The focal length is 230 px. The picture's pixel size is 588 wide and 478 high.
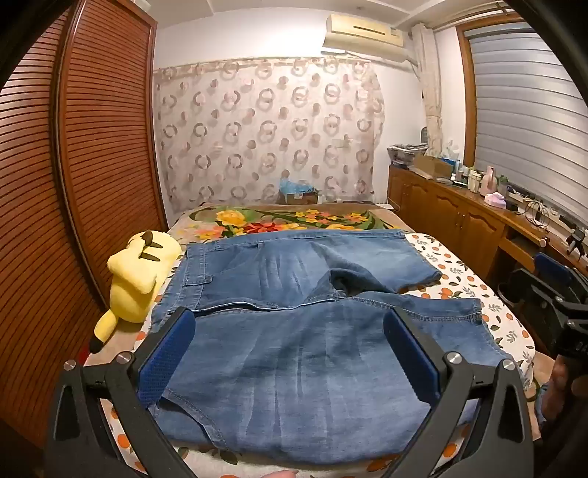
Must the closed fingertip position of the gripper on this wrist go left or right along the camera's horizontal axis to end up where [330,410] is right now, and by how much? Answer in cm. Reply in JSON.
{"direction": "right", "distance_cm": 4.4}

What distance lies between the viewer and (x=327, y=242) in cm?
51.4

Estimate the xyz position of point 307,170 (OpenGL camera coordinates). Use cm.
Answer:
(19.0, 75.0, -211.6)

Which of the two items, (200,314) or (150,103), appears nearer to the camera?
(200,314)

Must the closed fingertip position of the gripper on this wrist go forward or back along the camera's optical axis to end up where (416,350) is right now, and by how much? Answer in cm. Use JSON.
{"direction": "back", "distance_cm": 5.9}

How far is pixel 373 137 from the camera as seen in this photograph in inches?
77.20

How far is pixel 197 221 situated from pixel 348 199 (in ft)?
5.113

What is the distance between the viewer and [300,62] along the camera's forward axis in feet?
5.272

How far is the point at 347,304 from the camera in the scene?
291 mm

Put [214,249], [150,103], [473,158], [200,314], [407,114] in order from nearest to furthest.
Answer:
1. [200,314]
2. [214,249]
3. [150,103]
4. [473,158]
5. [407,114]

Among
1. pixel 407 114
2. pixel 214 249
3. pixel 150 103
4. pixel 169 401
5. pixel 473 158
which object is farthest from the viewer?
pixel 407 114

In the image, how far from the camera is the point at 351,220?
1.379 m

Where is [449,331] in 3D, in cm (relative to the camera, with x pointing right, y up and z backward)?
(25.1, -13.0, -26.9)

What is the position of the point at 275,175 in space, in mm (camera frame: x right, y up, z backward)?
(-111, 691, -2114)

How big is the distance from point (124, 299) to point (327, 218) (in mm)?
1184

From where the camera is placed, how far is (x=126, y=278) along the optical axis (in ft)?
1.737

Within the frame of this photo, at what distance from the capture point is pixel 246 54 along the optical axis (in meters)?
1.524

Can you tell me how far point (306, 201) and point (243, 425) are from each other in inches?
76.17

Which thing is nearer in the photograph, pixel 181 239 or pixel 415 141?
pixel 181 239

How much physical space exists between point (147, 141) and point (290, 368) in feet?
4.337

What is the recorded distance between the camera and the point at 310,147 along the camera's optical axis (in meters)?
2.018

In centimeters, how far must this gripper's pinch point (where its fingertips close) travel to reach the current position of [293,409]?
14.4

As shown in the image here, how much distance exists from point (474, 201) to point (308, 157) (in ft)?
4.967

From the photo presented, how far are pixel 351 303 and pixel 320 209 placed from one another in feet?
4.334

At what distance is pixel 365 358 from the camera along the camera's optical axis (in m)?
0.252

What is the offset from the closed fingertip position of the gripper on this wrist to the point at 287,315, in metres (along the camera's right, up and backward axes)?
(0.000, -0.052, -0.154)

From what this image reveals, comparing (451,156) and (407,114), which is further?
(407,114)
